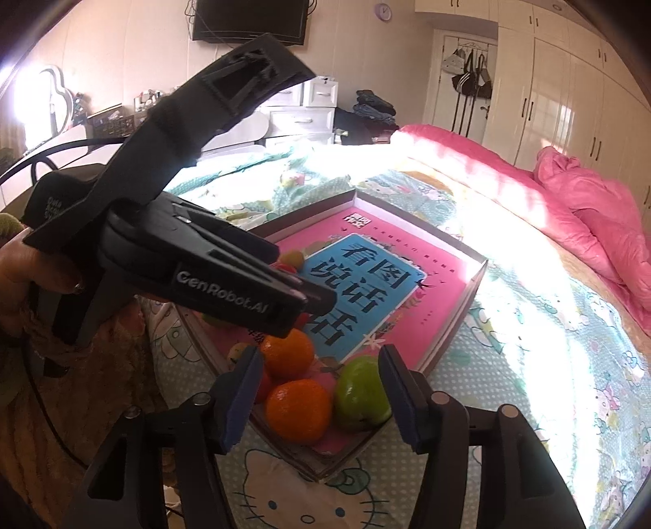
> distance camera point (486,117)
~199.9 cm
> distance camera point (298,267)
~25.4 cm
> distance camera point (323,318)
~22.0 cm
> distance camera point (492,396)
~17.1 cm
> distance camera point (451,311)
~23.4 cm
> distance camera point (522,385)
~17.6 cm
